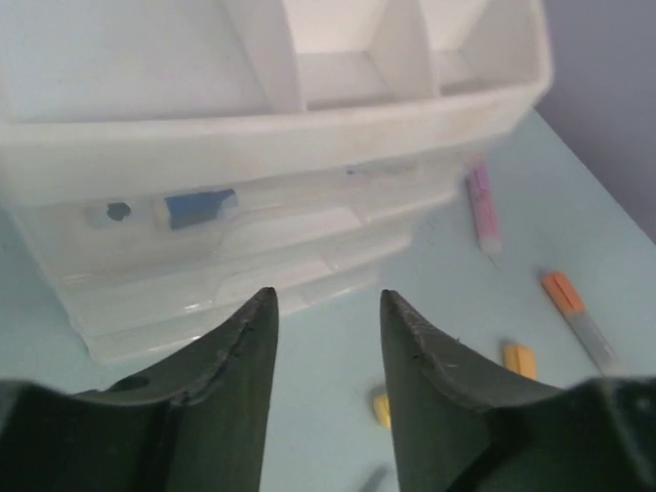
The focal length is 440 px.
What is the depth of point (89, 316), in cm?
23.5
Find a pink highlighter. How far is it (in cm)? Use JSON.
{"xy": [483, 217], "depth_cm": 46.1}
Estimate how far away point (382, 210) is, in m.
0.251
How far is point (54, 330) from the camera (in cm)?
29.9
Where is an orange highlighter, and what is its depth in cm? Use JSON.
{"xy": [565, 296], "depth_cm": 43.7}
